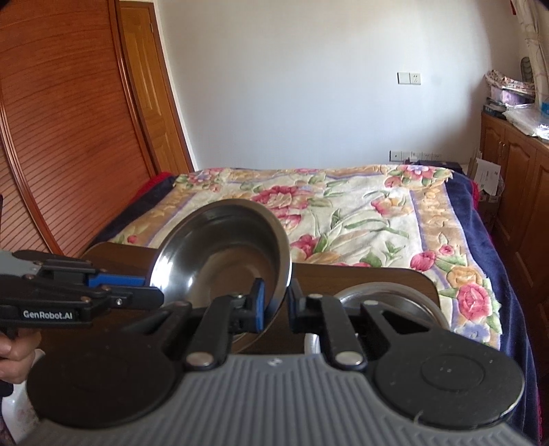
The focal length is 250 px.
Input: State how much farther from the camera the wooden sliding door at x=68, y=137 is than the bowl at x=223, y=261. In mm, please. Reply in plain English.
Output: Along the depth axis, the wooden sliding door at x=68, y=137 lies beyond the bowl at x=223, y=261 by 561 mm.
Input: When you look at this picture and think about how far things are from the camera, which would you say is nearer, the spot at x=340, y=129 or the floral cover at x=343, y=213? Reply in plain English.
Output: Of the spot at x=340, y=129 and the floral cover at x=343, y=213, the lower depth value goes to the floral cover at x=343, y=213.
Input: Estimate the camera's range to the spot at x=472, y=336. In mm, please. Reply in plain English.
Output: Along the camera's viewing axis, the spot at x=472, y=336 is 393 mm out.
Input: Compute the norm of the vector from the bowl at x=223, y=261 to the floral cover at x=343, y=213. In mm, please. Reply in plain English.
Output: The distance of the bowl at x=223, y=261 from the floral cover at x=343, y=213 is about 775 mm.
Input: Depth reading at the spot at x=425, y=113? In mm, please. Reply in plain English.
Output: The spot at x=425, y=113 has a depth from the camera of 1460 mm.
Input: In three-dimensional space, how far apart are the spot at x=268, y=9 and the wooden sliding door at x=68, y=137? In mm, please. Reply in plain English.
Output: The distance separating the spot at x=268, y=9 and the wooden sliding door at x=68, y=137 is roughly 1580 mm.
